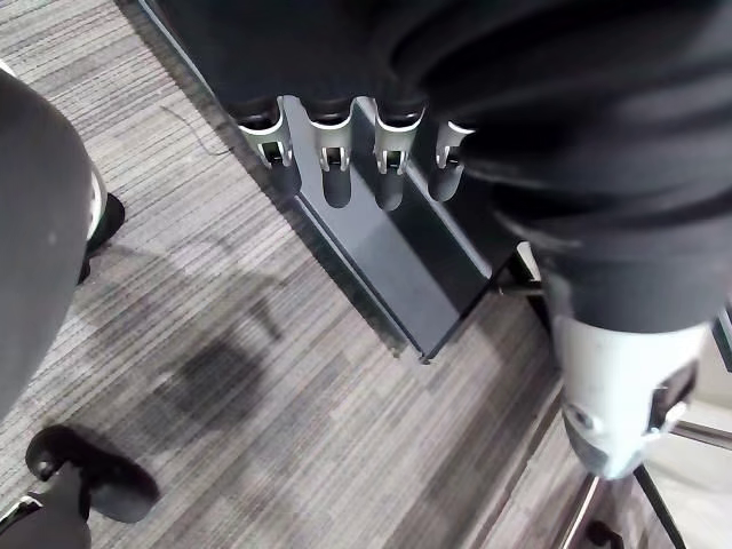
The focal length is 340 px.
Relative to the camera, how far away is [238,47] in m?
0.069

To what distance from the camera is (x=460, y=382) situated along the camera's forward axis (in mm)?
765

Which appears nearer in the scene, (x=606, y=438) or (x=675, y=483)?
(x=606, y=438)

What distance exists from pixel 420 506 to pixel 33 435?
649 mm

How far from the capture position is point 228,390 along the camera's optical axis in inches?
21.83

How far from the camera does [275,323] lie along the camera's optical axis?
0.589m

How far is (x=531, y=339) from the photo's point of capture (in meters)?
0.869

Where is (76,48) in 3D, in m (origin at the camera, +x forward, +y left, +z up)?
(0.479, 0.427, 0.334)

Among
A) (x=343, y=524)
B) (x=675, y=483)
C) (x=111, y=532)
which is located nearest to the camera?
(x=111, y=532)

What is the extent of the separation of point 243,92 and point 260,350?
1.783 ft

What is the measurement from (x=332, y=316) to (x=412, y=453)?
0.330m

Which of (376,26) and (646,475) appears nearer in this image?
(376,26)

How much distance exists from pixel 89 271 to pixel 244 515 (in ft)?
1.439

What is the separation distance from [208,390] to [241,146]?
39.6 cm

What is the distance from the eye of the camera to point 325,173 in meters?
0.148

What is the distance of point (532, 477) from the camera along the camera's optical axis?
85.7cm

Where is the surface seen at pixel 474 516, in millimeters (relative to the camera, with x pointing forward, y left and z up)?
(772, -212, -511)

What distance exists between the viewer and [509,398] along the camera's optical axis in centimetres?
83.0

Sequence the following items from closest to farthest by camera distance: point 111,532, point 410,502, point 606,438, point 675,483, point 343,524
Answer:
point 606,438 → point 111,532 → point 343,524 → point 410,502 → point 675,483

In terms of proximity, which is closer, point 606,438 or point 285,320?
point 606,438

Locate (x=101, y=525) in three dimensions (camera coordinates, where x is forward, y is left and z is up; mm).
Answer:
(475, 386, -333)

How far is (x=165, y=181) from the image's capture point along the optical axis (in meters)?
0.521

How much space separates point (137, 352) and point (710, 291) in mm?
605
